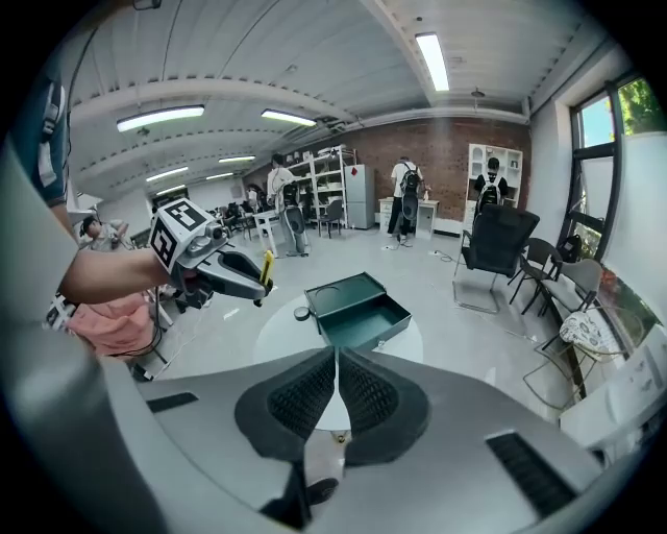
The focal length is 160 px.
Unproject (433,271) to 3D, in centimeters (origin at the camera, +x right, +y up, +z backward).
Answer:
(134.3, -4.3, -197.9)

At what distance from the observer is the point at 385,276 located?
6.610ft

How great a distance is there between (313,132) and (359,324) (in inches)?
196.47

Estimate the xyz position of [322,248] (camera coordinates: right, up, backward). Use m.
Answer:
(-0.252, 0.389, -3.086)

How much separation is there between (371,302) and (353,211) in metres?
3.748

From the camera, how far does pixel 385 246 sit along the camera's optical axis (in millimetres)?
2885

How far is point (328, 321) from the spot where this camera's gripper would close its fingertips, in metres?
0.373

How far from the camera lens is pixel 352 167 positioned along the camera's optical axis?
11.022ft

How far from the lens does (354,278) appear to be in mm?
595

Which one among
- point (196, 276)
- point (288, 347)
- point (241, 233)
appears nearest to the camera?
point (196, 276)

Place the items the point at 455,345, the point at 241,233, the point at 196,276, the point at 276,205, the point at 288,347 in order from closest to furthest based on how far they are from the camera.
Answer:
the point at 196,276 → the point at 288,347 → the point at 455,345 → the point at 276,205 → the point at 241,233

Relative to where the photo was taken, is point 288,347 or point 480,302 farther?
point 480,302

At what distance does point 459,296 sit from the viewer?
1480 mm

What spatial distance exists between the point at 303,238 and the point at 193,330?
2.299 meters

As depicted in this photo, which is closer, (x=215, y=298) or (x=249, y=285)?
(x=249, y=285)

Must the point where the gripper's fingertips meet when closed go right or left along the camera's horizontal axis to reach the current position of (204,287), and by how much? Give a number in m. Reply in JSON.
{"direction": "left", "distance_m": 0.186}

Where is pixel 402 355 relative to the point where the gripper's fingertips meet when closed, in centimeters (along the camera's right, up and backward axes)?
(18.6, -17.7, -26.6)

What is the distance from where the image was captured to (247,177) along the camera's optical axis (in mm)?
6291

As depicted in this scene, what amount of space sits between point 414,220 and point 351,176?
1.799 meters

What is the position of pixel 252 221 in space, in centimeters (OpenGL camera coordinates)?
(-259.2, 147.2, -453.4)

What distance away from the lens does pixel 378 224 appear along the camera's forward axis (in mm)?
4190

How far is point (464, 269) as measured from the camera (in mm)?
1931

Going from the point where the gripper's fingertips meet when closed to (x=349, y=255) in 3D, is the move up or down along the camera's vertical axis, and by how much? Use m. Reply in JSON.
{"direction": "up", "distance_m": 0.286}

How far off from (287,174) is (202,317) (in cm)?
243.8

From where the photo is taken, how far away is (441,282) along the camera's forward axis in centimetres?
176.0

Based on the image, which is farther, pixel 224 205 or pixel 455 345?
pixel 224 205

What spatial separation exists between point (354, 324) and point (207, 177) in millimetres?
8048
